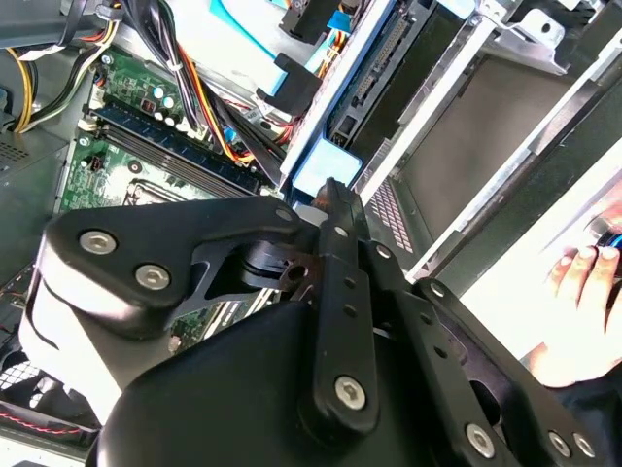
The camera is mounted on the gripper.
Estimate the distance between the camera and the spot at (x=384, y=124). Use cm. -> Around 16.8 cm.
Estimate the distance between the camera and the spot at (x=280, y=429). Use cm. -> Around 6.0 cm.
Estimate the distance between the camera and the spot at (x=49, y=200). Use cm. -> Around 34.5 cm.
